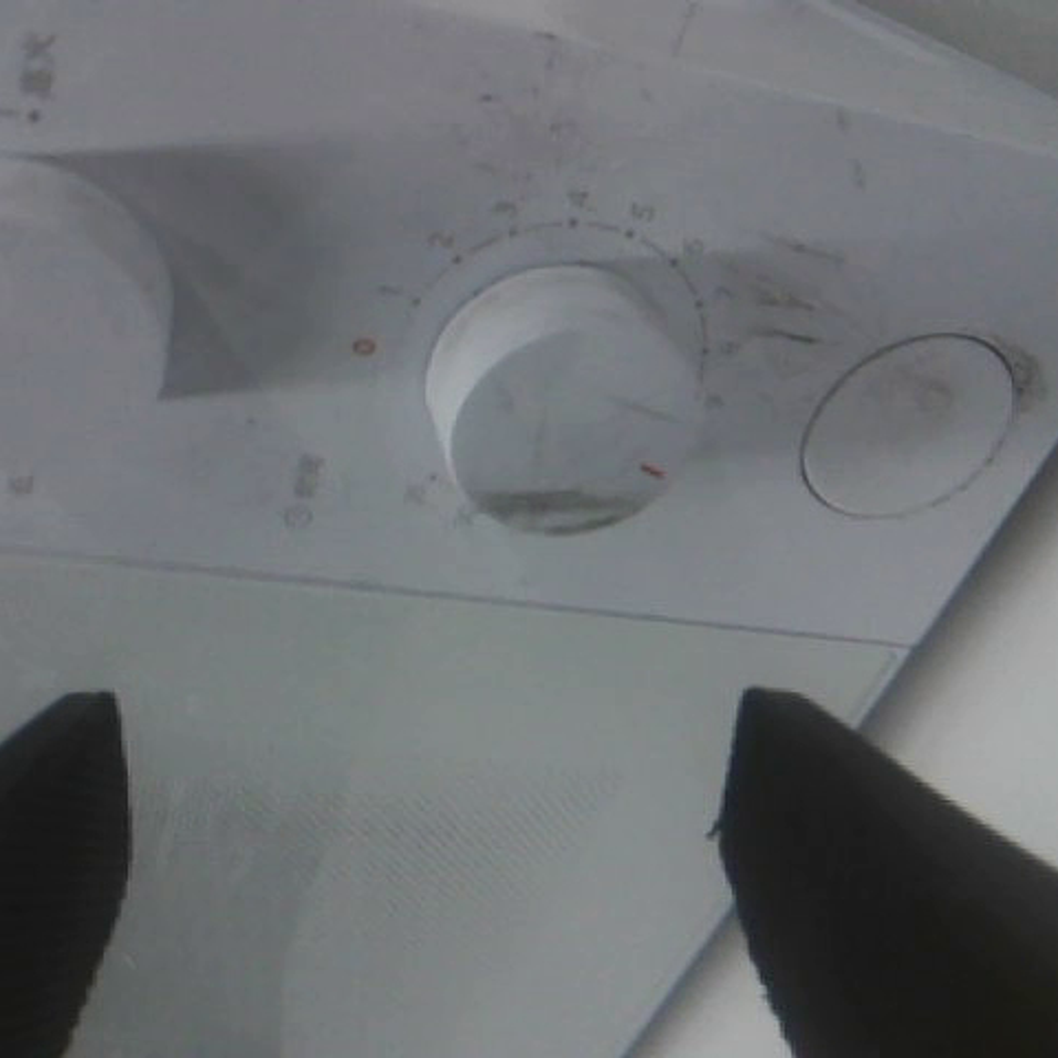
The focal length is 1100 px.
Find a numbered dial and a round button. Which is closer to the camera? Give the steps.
Numbered dial: pixel (565, 397), depth ≈ 14.8 cm
Round button: pixel (907, 424), depth ≈ 18.1 cm
Compare the depths: 14.8 < 18.1
Answer: numbered dial
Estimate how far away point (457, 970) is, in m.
0.260
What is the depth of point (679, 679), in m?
0.210
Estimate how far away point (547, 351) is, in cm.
14.4
